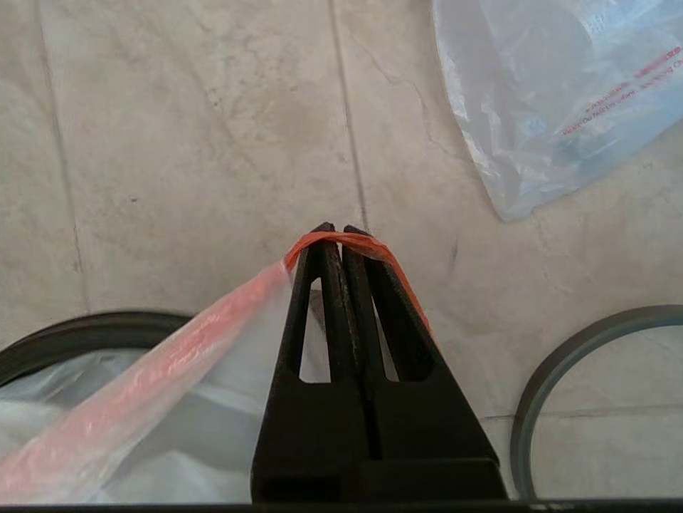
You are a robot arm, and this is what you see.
The image puts the spot at pixel 631,447 at a depth of 15 inches.
A straight line from the spot at pixel 629,392 to the spot at pixel 631,447 would be 2 inches long.
The spot at pixel 575,291 and the spot at pixel 606,122 sit about 5 inches from each other.
In this image, the depth of the spot at pixel 445,186 is roughly 16 inches.
